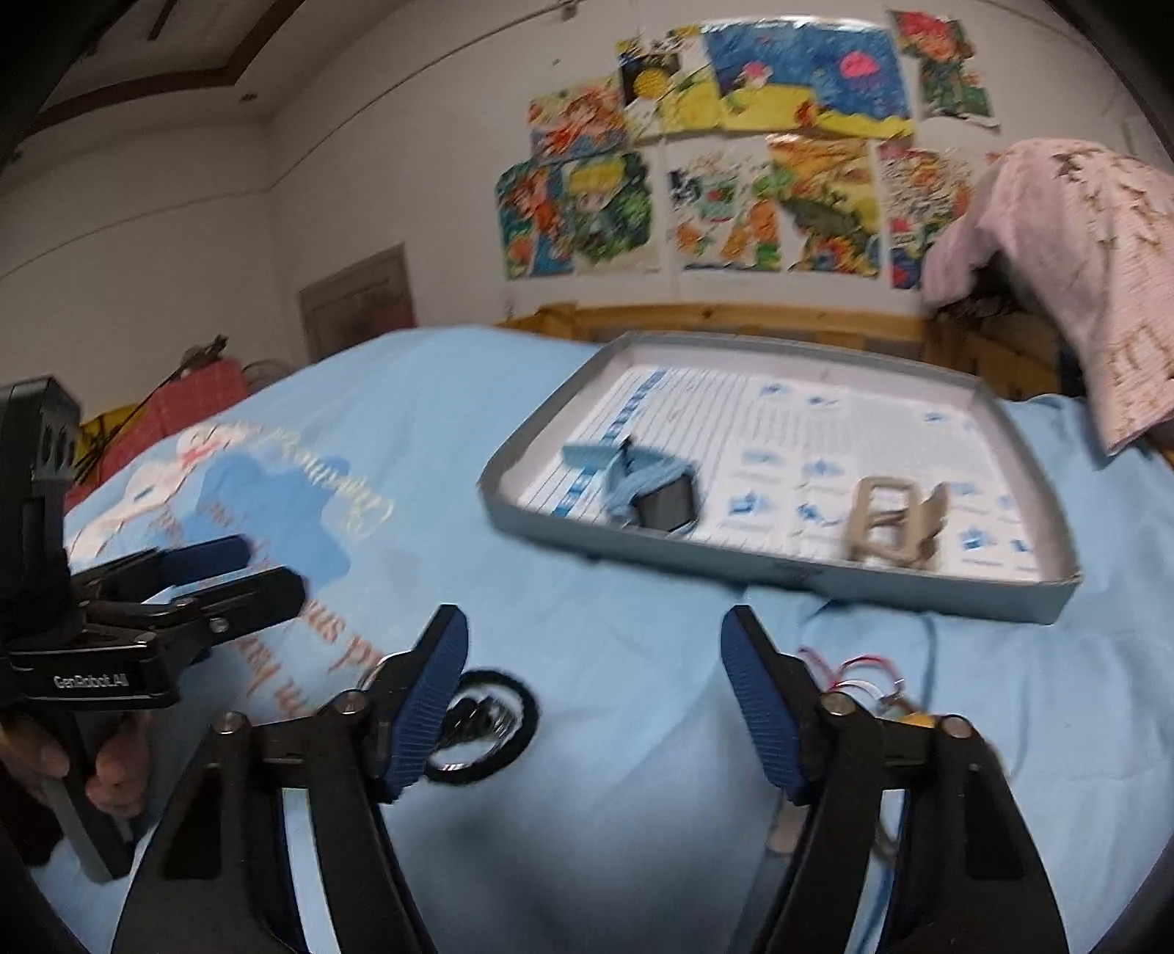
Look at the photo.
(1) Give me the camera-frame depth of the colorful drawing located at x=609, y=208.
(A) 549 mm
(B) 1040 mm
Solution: B
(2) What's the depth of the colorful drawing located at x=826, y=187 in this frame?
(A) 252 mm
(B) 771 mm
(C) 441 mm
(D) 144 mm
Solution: B
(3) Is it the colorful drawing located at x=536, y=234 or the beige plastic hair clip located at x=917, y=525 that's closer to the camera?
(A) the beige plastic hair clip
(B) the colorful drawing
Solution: A
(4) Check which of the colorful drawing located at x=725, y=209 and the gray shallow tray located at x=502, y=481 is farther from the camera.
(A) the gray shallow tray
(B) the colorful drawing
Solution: B
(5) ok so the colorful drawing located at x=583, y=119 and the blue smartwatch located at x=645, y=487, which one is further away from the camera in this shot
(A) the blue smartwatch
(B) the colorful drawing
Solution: B
